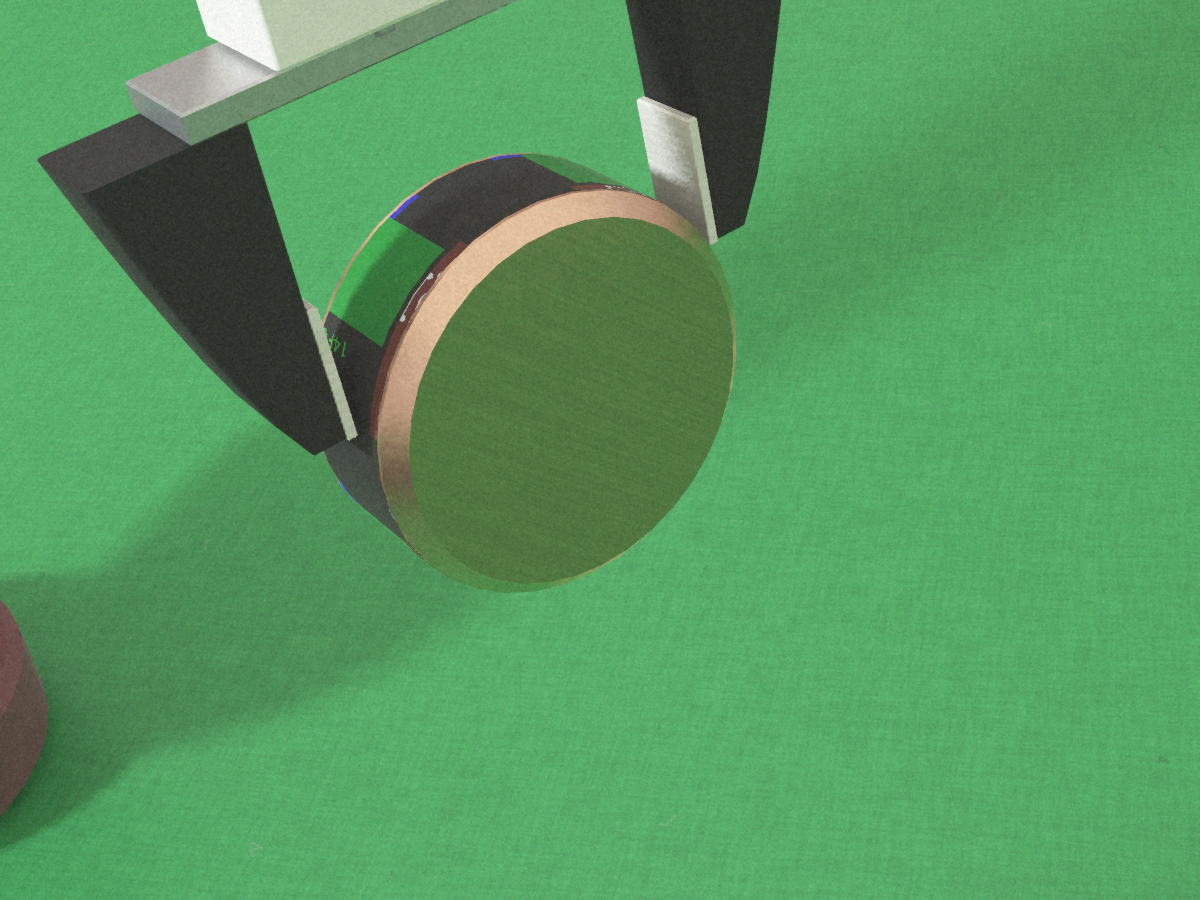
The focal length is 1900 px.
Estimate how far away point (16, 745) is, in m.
0.595
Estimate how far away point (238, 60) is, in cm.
32.2
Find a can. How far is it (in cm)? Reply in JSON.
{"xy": [528, 369], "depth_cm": 36.2}
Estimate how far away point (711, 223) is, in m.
0.387
